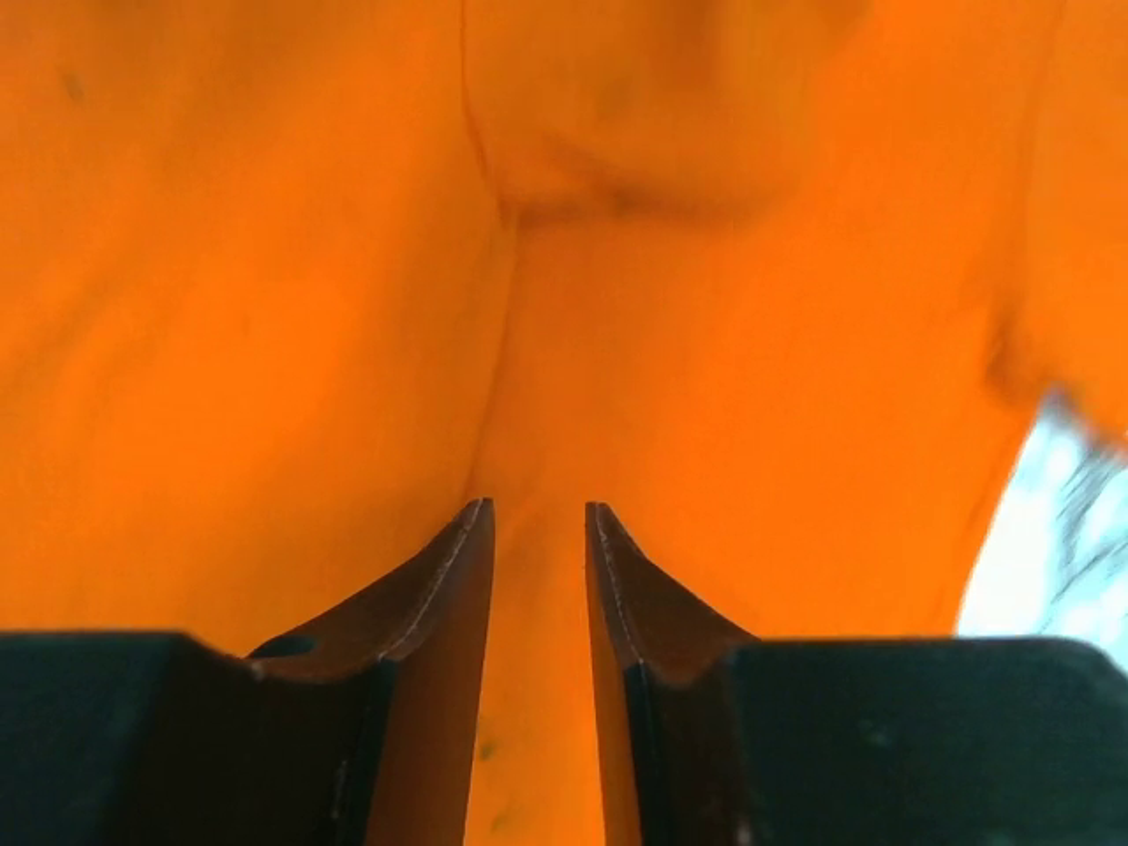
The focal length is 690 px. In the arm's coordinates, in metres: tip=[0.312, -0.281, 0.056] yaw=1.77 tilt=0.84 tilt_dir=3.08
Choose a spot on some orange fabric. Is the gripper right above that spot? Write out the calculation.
Orange fabric: pixel (742, 272)
Spot straight below the gripper: (510, 494)
Error right in the image: about 0.065 m
Error up in the image: about 0.059 m
Image right, in the arm's axes = (cos(yaw), sin(yaw)) = (cos(1.77), sin(1.77)) = (-0.198, 0.980)
Image up, in the arm's axes = (-sin(yaw), cos(yaw)) = (-0.980, -0.198)
Move = error right * image right + error up * image up = 0.065 * (-0.198, 0.980) + 0.059 * (-0.980, -0.198) = (-0.071, 0.052) m
Target = tip + move = (0.312, -0.281) + (-0.071, 0.052) = (0.241, -0.229) m
Length of the move = sqrt((-0.071)^2 + 0.052^2) = 0.088 m
Lined up (within 0.02 m)? 0.088 >= 0.02, so no
